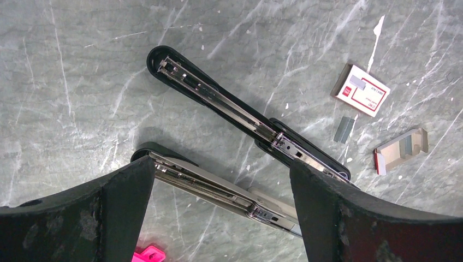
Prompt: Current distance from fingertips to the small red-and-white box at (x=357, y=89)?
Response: 20.4 centimeters.

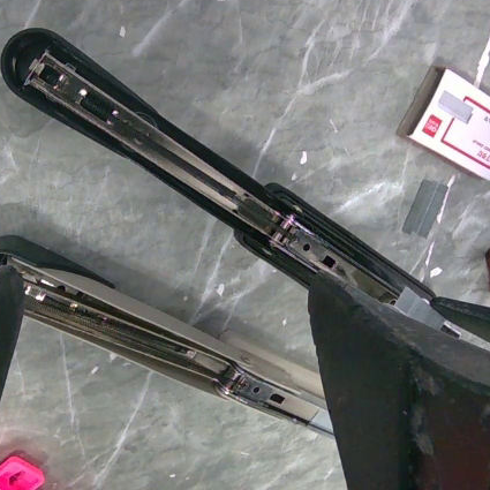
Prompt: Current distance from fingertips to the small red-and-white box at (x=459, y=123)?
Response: 20.4 centimeters.

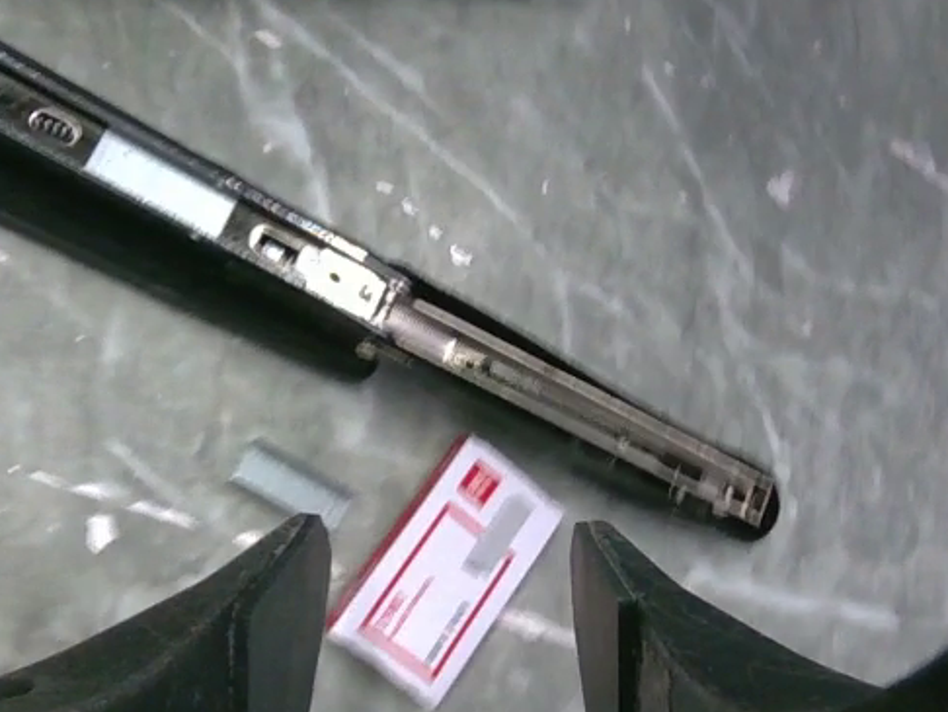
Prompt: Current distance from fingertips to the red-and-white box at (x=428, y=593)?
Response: 9.3 centimeters.

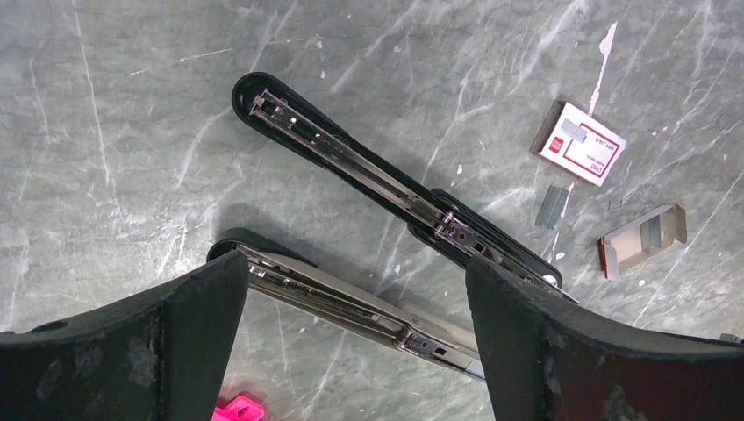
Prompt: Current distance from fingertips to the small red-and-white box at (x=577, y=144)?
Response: 20.5 centimeters.

